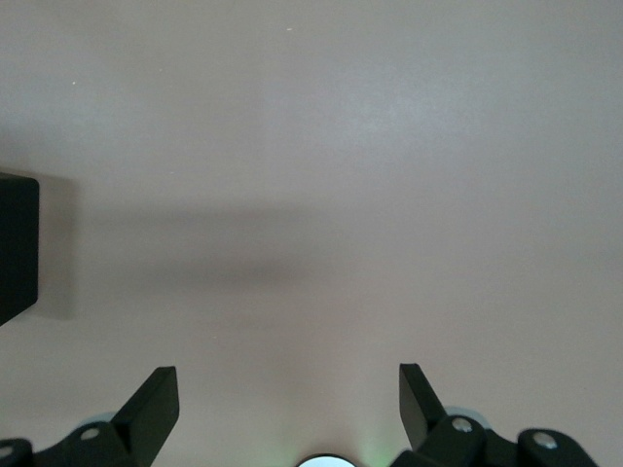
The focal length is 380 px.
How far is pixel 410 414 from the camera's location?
135 mm

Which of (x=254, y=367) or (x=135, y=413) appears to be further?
(x=254, y=367)

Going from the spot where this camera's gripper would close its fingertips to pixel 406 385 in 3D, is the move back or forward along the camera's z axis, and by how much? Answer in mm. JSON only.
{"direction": "back", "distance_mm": 27}

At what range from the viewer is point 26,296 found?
622 millimetres

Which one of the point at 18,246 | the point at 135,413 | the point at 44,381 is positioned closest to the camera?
the point at 135,413

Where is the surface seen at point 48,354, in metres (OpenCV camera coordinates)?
(-0.487, 0.219, 0.683)

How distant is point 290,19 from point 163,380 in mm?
545

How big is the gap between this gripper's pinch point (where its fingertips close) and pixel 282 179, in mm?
456

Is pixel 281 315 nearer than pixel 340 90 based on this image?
No

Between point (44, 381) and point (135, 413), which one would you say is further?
point (44, 381)

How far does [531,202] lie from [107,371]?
0.785 metres

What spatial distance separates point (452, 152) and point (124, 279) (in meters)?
0.578

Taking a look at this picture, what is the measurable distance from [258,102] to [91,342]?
0.519 m

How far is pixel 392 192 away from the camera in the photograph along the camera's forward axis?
1.936 ft

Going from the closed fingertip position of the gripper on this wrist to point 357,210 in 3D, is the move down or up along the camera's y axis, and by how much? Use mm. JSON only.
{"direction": "up", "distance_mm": 98}

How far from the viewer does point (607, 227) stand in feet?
1.920

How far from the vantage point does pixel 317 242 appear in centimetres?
61.4

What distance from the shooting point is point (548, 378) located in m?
0.648

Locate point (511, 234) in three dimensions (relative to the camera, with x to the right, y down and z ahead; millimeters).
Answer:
(314, 0, 596)

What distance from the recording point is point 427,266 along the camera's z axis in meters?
0.614

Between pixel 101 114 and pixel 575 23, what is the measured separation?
2.327 ft

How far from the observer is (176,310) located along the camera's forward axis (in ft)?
2.141

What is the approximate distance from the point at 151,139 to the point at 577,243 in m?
0.695

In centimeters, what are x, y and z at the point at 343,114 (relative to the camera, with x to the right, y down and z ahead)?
(4.4, -18.2, 56.7)

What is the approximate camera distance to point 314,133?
576 millimetres

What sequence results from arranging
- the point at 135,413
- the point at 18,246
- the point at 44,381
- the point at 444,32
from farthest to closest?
the point at 44,381 > the point at 18,246 > the point at 444,32 > the point at 135,413

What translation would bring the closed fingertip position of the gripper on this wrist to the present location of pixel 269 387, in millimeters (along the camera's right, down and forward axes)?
(-70, 216, 514)
